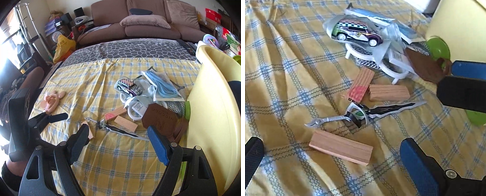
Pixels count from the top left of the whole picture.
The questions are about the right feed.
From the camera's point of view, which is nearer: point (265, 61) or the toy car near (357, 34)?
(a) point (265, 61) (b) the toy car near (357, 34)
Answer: a
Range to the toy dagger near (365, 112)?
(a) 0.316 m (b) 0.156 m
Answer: b
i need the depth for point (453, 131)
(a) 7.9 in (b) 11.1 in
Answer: a
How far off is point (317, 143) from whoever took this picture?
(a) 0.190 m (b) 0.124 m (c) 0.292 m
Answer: b
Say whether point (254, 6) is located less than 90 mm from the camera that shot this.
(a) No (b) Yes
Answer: a
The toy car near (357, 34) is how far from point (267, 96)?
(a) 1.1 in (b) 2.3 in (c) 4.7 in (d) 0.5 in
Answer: c
